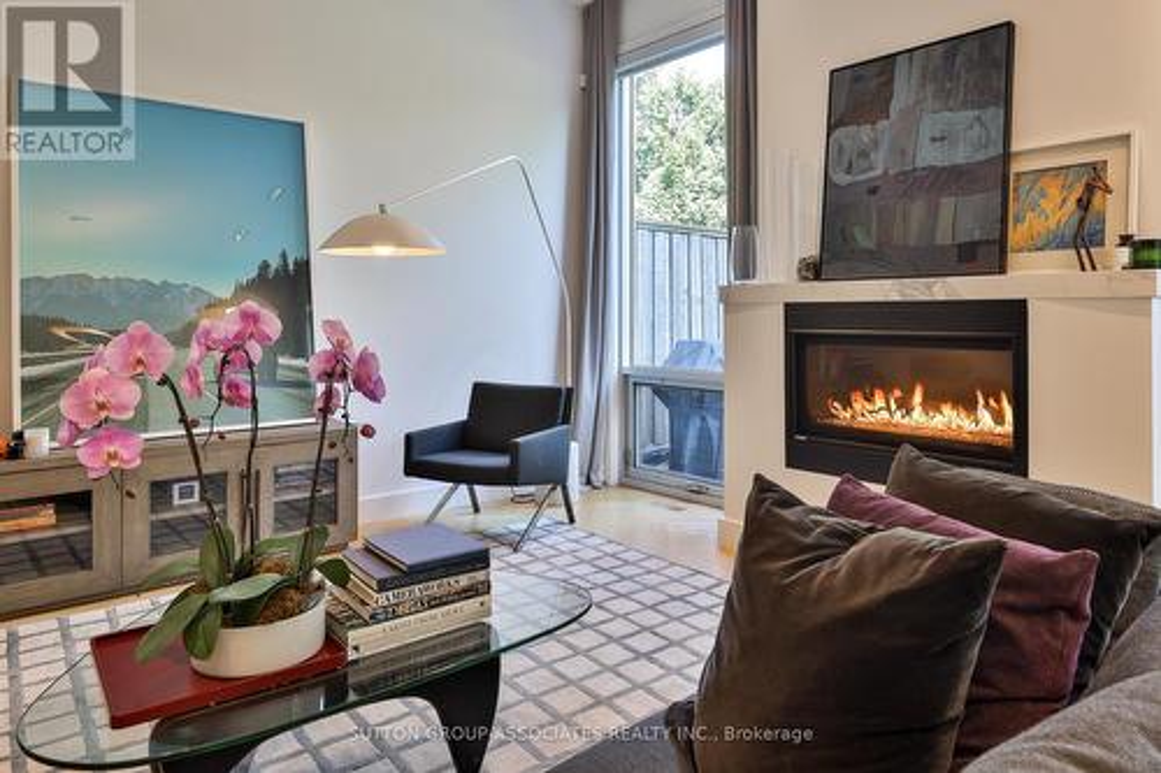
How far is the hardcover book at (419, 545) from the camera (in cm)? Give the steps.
Edge pixels: (364, 540), (489, 554)
Real size ≈ 29.2 cm
Size in pixels = sqrt((489 - 364)^2 + (554 - 540)^2) = 126 px
Focal length ≈ 780 px
Depth = focal length * real size / size in pixels = 780 * 29.2 / 126 = 180.8 cm
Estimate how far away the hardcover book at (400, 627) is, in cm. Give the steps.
Edge pixels: (327, 619), (492, 614)
Real size ≈ 35.7 cm
Size in pixels = sqrt((492 - 327)^2 + (619 - 614)^2) = 165 px
Depth = focal length * real size / size in pixels = 780 * 35.7 / 165 = 168.8 cm
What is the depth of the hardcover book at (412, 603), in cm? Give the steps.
Edge pixels: (332, 598), (491, 592)
Real size ≈ 35.0 cm
Size in pixels = sqrt((491 - 332)^2 + (598 - 592)^2) = 159 px
Depth = focal length * real size / size in pixels = 780 * 35.0 / 159 = 171.7 cm
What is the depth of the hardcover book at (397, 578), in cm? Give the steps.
Edge pixels: (341, 557), (490, 566)
Real size ≈ 32.9 cm
Size in pixels = sqrt((490 - 341)^2 + (566 - 557)^2) = 149 px
Depth = focal length * real size / size in pixels = 780 * 32.9 / 149 = 172.2 cm
